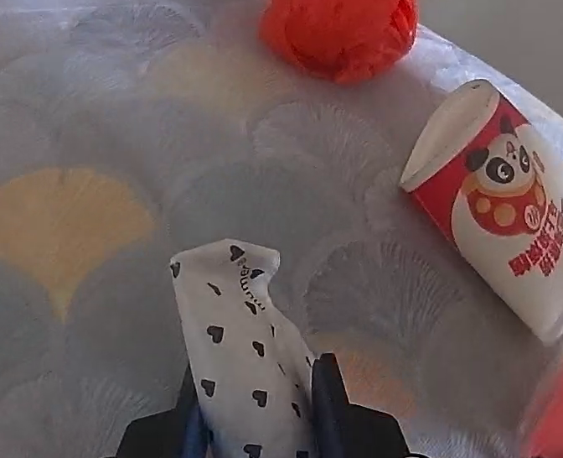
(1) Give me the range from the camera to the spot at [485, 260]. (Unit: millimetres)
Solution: 172 millimetres or so.
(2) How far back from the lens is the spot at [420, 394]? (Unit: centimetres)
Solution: Its depth is about 15.3 centimetres.
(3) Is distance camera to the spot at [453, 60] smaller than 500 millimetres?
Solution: Yes.
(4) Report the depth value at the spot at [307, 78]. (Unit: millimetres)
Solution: The depth is 228 millimetres.
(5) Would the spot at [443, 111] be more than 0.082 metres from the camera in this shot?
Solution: Yes.
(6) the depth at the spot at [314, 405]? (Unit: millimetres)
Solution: 112 millimetres or so.
